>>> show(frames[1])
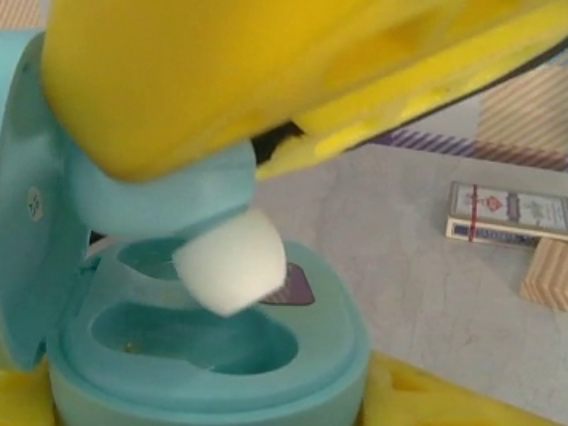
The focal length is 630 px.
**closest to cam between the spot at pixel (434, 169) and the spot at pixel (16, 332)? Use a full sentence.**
Between the spot at pixel (434, 169) and the spot at pixel (16, 332), the one that comes first in depth is the spot at pixel (16, 332).

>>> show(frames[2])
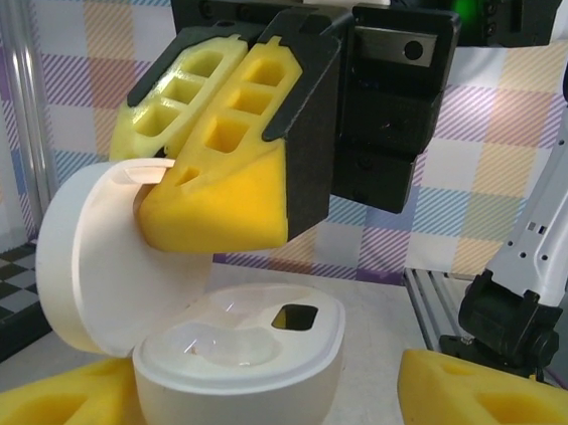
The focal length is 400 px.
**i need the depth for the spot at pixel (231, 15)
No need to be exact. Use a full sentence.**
Measured from the camera, the spot at pixel (231, 15) is 136 millimeters away.

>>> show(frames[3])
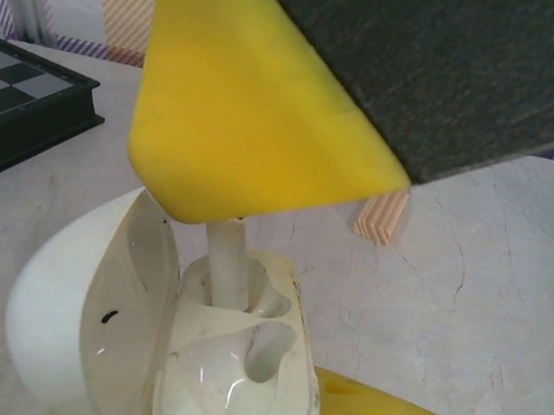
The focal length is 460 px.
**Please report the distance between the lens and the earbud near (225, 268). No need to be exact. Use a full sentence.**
The z-distance from the camera to the earbud near (225, 268) is 71 millimeters.

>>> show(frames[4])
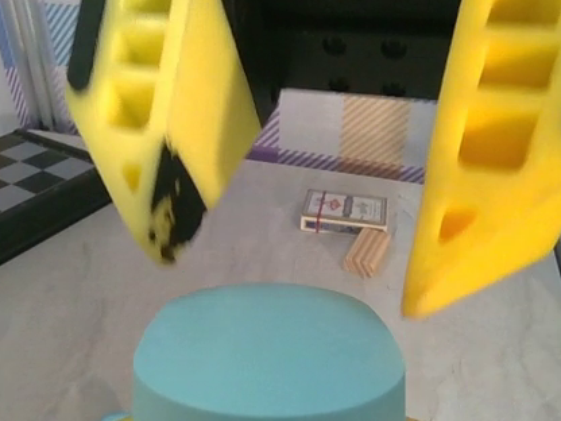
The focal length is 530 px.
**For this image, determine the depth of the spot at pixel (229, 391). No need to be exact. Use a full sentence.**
The depth of the spot at pixel (229, 391) is 60 millimeters.

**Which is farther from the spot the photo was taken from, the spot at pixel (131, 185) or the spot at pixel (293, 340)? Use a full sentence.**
Of the spot at pixel (131, 185) and the spot at pixel (293, 340), the camera is farther from the spot at pixel (131, 185).

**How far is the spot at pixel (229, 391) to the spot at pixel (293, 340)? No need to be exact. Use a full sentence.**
Measured point to point, the spot at pixel (229, 391) and the spot at pixel (293, 340) are 13 millimeters apart.

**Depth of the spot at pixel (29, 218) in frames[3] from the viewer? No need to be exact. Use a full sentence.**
The image puts the spot at pixel (29, 218) in frames[3] at a depth of 340 millimeters.

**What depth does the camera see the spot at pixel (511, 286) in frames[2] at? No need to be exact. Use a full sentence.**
Seen from the camera, the spot at pixel (511, 286) in frames[2] lies at a depth of 392 millimeters.

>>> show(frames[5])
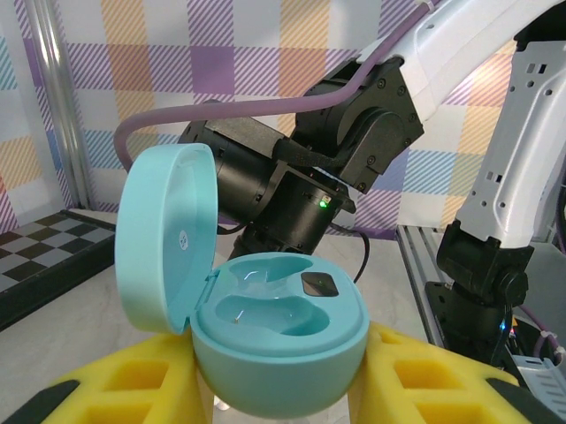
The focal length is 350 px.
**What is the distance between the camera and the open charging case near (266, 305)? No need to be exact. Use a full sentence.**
In camera coordinates, the open charging case near (266, 305) has a depth of 78 millimeters.

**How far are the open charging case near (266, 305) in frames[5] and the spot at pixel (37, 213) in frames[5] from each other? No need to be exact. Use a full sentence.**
The Euclidean distance from the open charging case near (266, 305) in frames[5] to the spot at pixel (37, 213) in frames[5] measures 823 millimeters.

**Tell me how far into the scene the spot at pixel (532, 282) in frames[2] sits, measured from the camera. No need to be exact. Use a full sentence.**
The camera's distance to the spot at pixel (532, 282) in frames[2] comes out to 378 millimeters.

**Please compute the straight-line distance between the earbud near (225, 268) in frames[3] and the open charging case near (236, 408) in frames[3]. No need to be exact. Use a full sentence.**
The direct distance between the earbud near (225, 268) in frames[3] and the open charging case near (236, 408) in frames[3] works out to 23 millimeters.

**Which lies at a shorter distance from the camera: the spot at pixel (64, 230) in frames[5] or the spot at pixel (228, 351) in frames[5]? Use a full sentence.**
Between the spot at pixel (64, 230) in frames[5] and the spot at pixel (228, 351) in frames[5], the lens is nearest to the spot at pixel (228, 351) in frames[5].

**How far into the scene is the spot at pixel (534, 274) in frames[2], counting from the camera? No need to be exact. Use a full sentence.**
From the lens, the spot at pixel (534, 274) in frames[2] is about 377 millimeters away.

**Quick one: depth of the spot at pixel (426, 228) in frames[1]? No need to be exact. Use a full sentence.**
The distance between the lens and the spot at pixel (426, 228) in frames[1] is 515 millimeters.

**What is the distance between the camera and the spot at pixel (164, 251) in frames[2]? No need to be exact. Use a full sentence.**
The distance between the lens and the spot at pixel (164, 251) in frames[2] is 100 millimeters.

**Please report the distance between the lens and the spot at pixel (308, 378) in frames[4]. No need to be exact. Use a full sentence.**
Seen from the camera, the spot at pixel (308, 378) in frames[4] lies at a depth of 62 millimeters.

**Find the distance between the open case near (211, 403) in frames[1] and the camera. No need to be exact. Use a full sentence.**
The open case near (211, 403) in frames[1] appears at a camera distance of 61 millimeters.

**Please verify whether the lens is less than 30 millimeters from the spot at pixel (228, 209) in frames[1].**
No

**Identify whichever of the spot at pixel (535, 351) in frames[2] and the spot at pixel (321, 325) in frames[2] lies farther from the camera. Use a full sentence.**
Of the spot at pixel (535, 351) in frames[2] and the spot at pixel (321, 325) in frames[2], the one sitting further away is the spot at pixel (535, 351) in frames[2].

